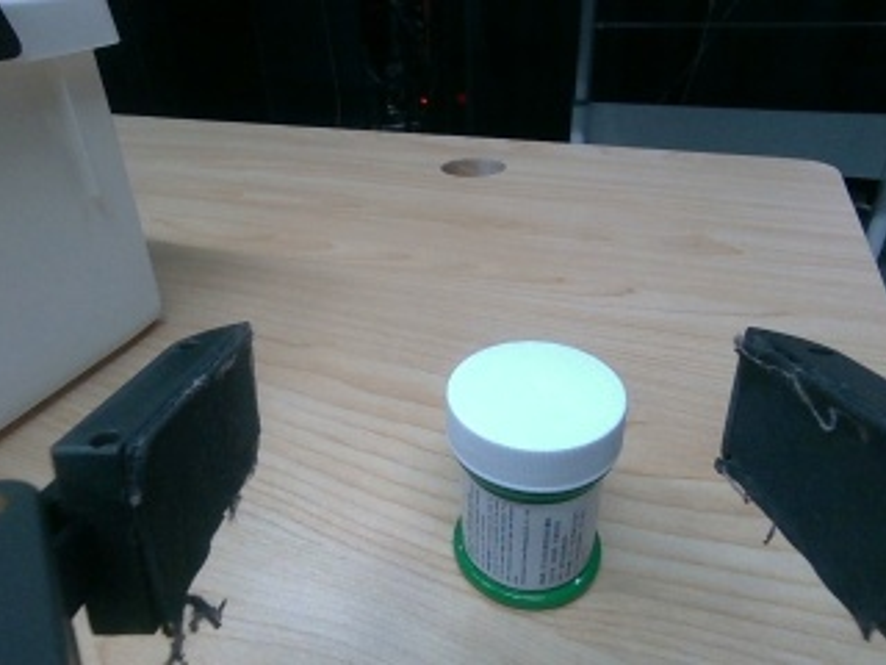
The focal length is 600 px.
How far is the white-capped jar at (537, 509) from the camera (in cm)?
14.7
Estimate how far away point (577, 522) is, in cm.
13.9
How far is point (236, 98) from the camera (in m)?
2.04
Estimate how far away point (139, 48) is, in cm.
201.7
